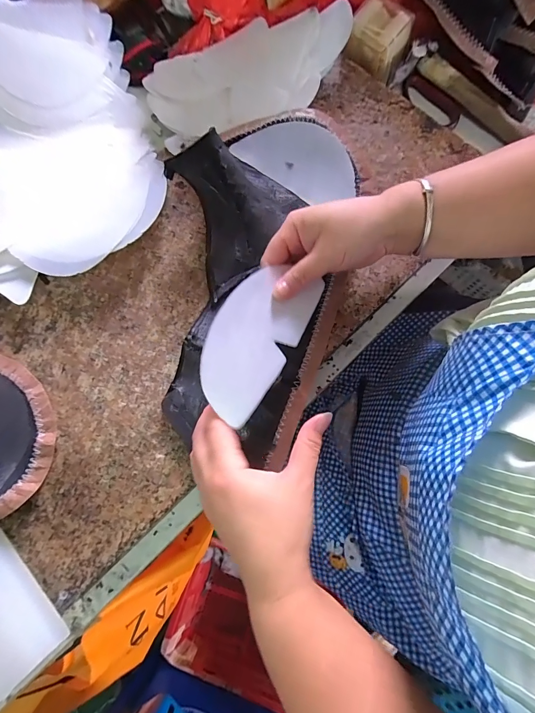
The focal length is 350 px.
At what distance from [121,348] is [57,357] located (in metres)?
0.065

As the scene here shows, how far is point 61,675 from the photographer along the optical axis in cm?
50.0

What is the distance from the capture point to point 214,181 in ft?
1.031

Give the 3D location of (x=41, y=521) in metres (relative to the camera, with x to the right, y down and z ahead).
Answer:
(-0.200, 0.146, 0.307)

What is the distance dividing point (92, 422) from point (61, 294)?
0.140 m

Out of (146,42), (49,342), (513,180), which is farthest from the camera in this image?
(146,42)

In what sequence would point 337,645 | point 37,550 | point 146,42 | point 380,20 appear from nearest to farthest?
point 337,645
point 37,550
point 380,20
point 146,42

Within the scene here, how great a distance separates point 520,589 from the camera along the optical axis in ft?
0.501

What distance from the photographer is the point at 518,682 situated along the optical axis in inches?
5.70

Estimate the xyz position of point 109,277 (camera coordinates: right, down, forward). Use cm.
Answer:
(-16.4, -8.2, 36.2)

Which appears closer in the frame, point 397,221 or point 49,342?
point 397,221

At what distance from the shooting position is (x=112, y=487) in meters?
0.311

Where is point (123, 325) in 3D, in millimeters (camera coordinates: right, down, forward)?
(-144, -31, 348)

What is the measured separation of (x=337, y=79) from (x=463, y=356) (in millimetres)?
377

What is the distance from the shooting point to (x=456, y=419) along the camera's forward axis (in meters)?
0.206

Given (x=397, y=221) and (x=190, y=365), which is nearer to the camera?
(x=397, y=221)

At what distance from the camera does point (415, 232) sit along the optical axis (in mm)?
281

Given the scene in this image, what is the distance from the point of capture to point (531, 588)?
0.150m

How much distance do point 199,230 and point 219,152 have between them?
0.082 m

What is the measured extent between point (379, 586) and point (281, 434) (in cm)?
20.9

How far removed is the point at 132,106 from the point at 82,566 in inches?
20.65

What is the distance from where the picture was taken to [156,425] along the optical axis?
0.322 metres

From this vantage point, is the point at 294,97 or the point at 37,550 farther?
the point at 294,97
